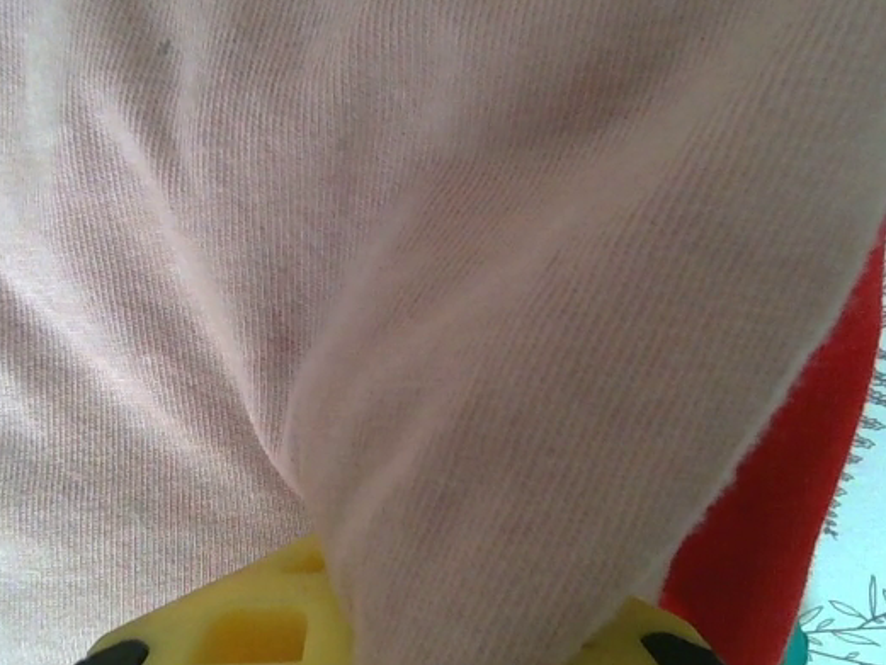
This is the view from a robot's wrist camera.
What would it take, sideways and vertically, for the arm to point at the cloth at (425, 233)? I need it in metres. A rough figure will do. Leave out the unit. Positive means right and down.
0.01, -0.04
